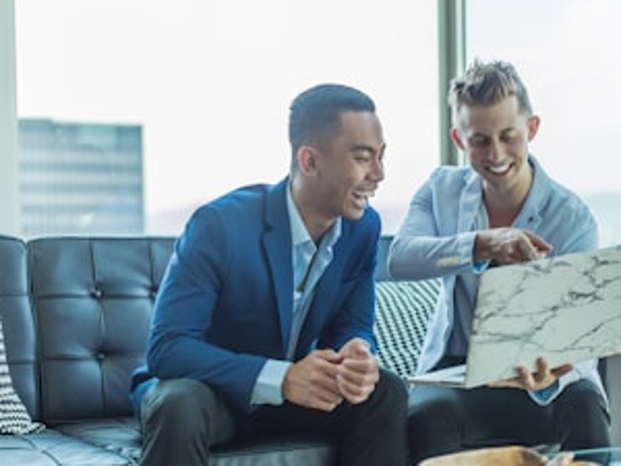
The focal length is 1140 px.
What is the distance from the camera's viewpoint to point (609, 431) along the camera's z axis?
2.38m

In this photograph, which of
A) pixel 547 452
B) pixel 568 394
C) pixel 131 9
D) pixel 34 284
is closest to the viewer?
pixel 547 452

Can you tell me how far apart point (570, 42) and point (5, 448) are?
2002mm

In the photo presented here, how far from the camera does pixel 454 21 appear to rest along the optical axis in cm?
381

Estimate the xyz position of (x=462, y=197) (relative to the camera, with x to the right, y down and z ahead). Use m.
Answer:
(0.34, -0.08, 2.56)

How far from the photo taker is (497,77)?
2398 millimetres

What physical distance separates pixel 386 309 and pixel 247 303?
660mm

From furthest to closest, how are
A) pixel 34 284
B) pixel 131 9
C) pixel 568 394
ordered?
pixel 131 9
pixel 34 284
pixel 568 394

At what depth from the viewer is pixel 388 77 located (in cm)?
382

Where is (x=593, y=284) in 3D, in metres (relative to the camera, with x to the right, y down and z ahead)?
(0.50, 0.09, 1.99)

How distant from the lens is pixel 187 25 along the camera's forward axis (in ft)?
11.6

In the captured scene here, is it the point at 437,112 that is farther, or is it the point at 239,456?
the point at 437,112

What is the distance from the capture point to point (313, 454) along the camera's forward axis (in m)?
2.27

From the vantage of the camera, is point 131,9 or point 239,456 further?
point 131,9

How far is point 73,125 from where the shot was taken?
11.0 ft

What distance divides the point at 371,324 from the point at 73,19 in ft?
4.65

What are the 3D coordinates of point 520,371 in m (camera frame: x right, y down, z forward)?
(0.39, 0.26, 2.09)

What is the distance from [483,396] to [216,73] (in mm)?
1588

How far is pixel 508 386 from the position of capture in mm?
2288

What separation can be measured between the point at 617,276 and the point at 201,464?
828mm

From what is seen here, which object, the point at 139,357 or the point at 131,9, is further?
the point at 131,9

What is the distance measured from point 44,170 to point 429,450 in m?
1.54

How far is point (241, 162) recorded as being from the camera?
11.8ft
